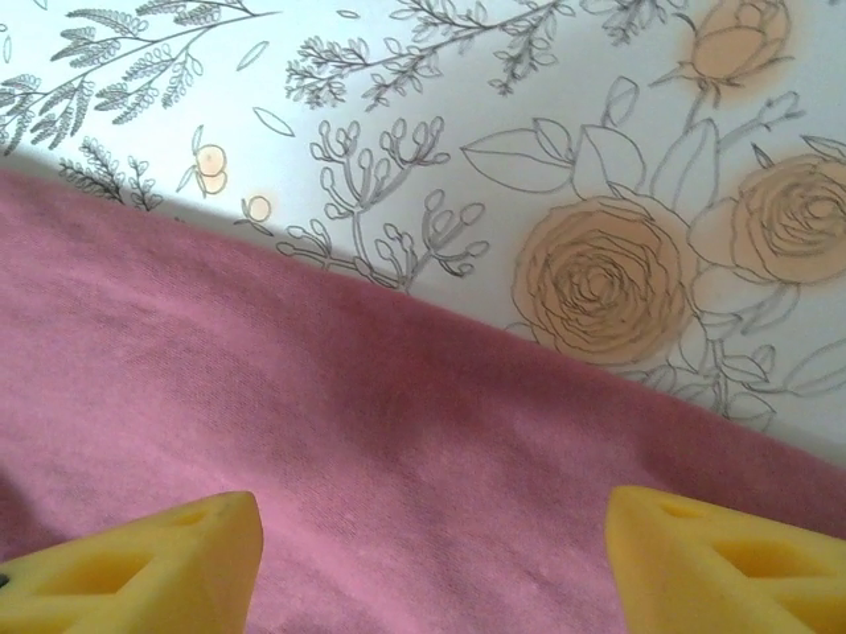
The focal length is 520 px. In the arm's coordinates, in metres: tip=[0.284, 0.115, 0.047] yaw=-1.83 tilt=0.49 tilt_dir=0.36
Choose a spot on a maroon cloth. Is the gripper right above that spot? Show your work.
Maroon cloth: at (432, 461)
Spot straight below the gripper: (471, 458)
Error right in the picture ≈ -0.010 m
Error up in the picture ≈ -0.001 m
Picture right, in the arm's axes = (cos(yaw), sin(yaw)) = (cos(-1.83), sin(-1.83)) = (-0.256, -0.967)
Picture up, in the arm's axes = (-sin(yaw), cos(yaw)) = (0.967, -0.256)
Move = error right × picture right + error up × picture up = -0.010 × (-0.256, -0.967) + (-0.001) × (0.967, -0.256) = (0.002, 0.010) m
Target = tip + move = (0.284, 0.115) + (0.002, 0.010) = (0.286, 0.125) m
Distance to move = √(0.002² + 0.010²) = 0.010 m
Lined up (within 0.02 m)? 0.010 < 0.02, so yes
